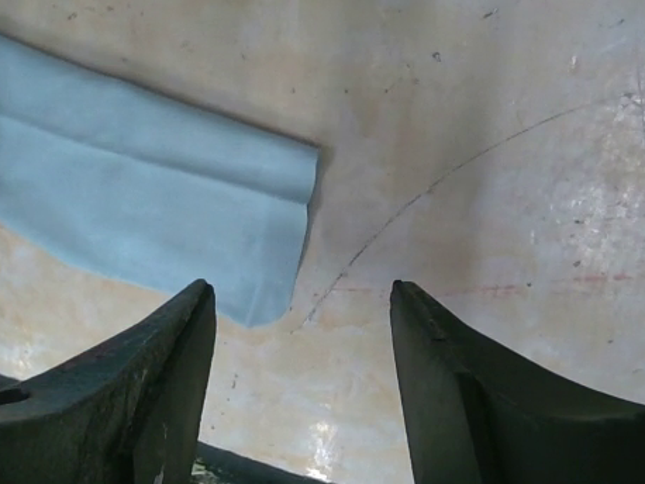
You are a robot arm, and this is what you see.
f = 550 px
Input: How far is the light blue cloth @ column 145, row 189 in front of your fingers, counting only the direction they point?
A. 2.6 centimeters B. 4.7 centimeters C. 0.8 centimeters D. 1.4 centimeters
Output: B
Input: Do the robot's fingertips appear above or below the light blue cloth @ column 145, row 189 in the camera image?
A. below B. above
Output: A
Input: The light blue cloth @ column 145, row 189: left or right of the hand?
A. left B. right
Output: A
